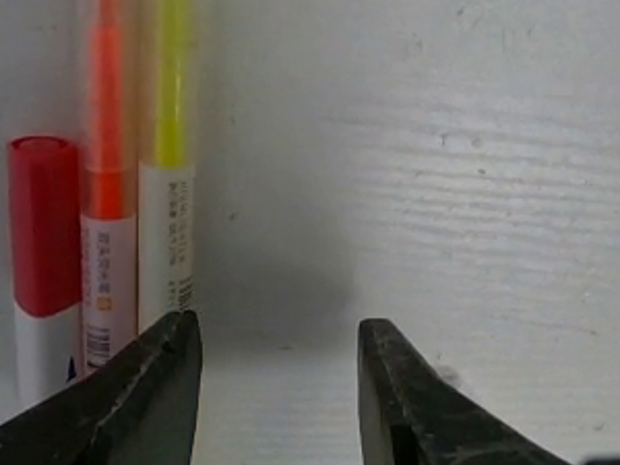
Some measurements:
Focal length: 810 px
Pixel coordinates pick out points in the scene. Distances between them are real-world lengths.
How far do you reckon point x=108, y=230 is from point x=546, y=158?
A straight line from point x=108, y=230 to point x=546, y=158 would be 0.081 m long.
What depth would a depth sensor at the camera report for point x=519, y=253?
The estimated depth of point x=519, y=253 from the camera is 0.160 m.
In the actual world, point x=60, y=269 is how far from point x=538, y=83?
The distance of point x=60, y=269 from point x=538, y=83 is about 0.092 m.
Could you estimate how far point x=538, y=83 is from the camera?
The estimated depth of point x=538, y=83 from the camera is 0.146 m.
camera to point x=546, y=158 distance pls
The camera sees point x=546, y=158 at a depth of 0.152 m.
